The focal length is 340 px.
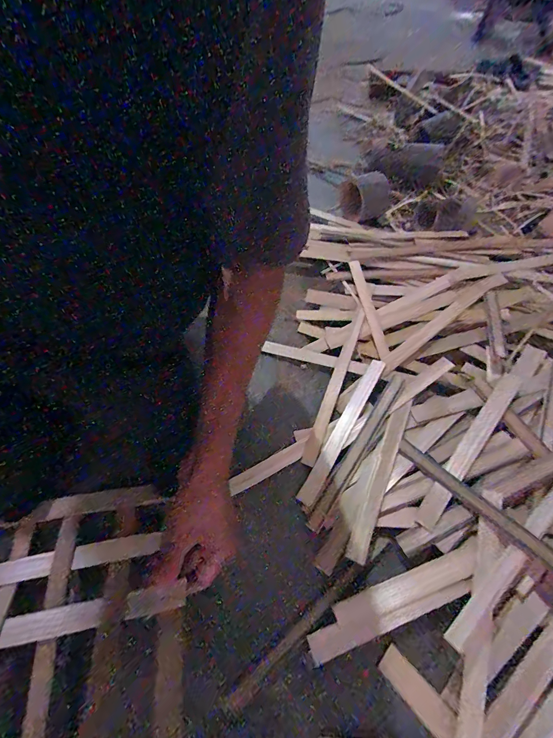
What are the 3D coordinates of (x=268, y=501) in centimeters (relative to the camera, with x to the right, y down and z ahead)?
(-0.9, 15.8, 40.4)

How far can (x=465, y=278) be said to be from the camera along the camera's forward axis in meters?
0.570

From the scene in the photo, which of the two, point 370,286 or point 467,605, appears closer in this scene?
point 467,605

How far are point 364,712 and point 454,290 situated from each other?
56.0 cm

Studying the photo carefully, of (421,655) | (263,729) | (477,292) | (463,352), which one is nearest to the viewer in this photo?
(263,729)

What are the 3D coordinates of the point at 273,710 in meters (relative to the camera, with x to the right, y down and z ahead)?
(-0.002, 0.306, 0.305)

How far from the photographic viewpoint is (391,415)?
45.5 centimetres

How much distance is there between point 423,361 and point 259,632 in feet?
1.311

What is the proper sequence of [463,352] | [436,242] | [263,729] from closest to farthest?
[263,729] < [463,352] < [436,242]

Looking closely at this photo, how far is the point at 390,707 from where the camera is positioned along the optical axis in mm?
315

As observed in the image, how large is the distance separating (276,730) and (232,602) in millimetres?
102

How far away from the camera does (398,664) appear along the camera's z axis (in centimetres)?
33.1

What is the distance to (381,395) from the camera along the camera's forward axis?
0.477 meters

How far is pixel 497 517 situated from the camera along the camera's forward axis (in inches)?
14.08

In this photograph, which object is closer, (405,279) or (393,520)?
(393,520)

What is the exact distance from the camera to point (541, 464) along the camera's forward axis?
0.393m

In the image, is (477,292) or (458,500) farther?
(477,292)

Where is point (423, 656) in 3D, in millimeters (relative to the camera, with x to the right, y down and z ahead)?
(144, 282, 333)

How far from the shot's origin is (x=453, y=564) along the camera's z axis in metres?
0.355

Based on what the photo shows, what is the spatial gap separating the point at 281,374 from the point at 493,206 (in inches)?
18.17

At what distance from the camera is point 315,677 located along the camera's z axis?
321 millimetres

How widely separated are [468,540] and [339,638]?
16.6cm

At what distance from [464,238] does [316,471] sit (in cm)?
52.2
